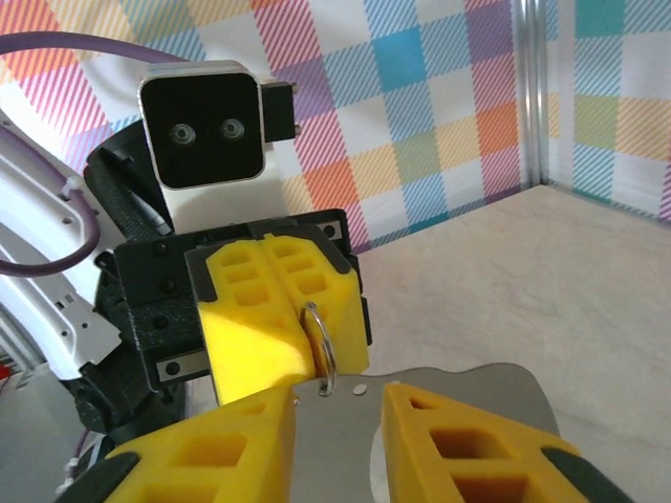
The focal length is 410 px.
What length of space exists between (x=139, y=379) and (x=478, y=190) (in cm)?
70.8

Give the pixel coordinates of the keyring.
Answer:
(323, 341)

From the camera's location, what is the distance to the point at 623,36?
595mm

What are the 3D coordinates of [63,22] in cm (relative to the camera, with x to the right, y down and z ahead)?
(-36.4, -31.4, 55.7)

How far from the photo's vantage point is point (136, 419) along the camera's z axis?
43.2 centimetres

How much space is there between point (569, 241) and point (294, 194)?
17.92 inches

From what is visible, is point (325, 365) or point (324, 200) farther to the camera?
point (324, 200)

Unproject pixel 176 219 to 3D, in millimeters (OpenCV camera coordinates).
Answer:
(-63, -14, 169)

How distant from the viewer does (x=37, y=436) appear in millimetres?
557

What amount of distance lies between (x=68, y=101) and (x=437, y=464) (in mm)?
715

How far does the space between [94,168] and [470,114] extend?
0.71m

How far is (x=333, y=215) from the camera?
197 mm

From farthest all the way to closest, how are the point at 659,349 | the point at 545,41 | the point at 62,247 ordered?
the point at 545,41 → the point at 659,349 → the point at 62,247

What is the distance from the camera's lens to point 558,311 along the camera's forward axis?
0.50 metres

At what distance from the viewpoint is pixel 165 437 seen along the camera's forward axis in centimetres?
6.9

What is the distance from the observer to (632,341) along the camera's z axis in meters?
0.44

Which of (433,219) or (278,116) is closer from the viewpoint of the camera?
(278,116)

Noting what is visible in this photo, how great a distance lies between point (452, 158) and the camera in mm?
802
